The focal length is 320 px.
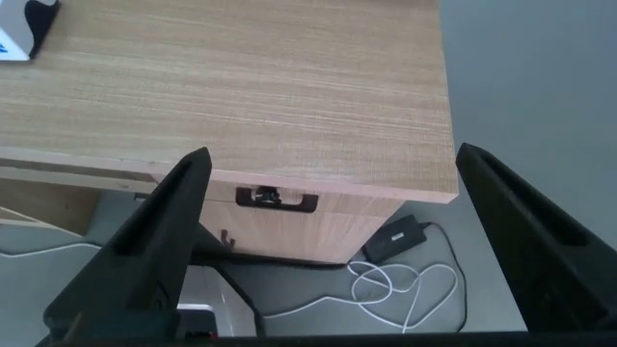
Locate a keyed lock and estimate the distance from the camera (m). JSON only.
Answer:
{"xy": [277, 199], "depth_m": 0.378}

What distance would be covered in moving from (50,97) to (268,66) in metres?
0.251

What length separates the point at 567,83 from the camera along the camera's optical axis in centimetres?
140.6

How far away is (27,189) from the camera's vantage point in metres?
0.787

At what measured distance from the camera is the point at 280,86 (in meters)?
0.381

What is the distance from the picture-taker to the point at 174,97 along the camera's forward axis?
0.366 metres

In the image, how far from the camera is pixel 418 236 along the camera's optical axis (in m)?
1.005

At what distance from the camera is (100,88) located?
36.7 cm

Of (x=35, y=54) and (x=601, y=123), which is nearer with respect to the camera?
(x=35, y=54)

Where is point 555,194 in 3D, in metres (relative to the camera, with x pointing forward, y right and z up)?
(1.162, 0.920, -0.075)

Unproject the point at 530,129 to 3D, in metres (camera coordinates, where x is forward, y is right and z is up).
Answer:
(1.285, 0.914, 0.181)

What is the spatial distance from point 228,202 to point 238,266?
584 millimetres

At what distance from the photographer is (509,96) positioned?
1.352m

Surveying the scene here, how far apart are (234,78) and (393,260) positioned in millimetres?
827

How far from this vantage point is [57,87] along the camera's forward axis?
36.4 cm

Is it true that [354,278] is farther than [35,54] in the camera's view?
Yes

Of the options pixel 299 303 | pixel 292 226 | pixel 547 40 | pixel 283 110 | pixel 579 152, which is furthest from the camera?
pixel 547 40

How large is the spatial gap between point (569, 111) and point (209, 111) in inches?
62.22
